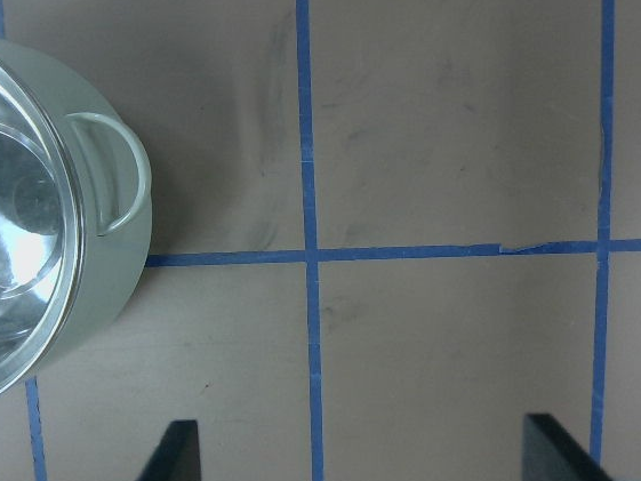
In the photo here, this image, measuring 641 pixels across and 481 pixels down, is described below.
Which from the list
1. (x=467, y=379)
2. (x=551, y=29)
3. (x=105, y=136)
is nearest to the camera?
(x=105, y=136)

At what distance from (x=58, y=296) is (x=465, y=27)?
0.34 meters

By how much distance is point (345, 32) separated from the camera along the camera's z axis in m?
0.41

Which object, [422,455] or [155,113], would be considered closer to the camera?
[155,113]

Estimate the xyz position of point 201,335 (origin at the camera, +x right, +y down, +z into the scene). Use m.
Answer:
(-0.099, 0.079, 0.442)

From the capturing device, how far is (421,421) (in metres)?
0.45

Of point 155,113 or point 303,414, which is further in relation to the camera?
point 303,414

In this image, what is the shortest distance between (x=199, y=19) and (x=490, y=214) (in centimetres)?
27.6

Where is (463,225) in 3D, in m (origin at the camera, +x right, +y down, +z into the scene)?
(0.115, -0.012, 0.426)

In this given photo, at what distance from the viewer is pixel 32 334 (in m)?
0.32

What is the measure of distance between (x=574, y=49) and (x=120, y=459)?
50.3 centimetres

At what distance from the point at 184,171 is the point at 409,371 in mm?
248

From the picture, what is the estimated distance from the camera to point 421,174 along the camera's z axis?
1.379ft

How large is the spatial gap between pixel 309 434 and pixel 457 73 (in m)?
0.32

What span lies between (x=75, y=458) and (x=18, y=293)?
6.50 inches

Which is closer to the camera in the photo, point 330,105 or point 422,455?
point 330,105

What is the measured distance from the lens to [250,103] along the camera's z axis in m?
0.41

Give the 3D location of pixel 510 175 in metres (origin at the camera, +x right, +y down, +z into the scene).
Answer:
(0.151, -0.052, 0.419)

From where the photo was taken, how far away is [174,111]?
417 millimetres

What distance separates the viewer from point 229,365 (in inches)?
17.54

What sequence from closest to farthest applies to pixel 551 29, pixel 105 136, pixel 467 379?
1. pixel 105 136
2. pixel 551 29
3. pixel 467 379

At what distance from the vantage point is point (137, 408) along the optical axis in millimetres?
452

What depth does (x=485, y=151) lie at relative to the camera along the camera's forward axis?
0.42 meters
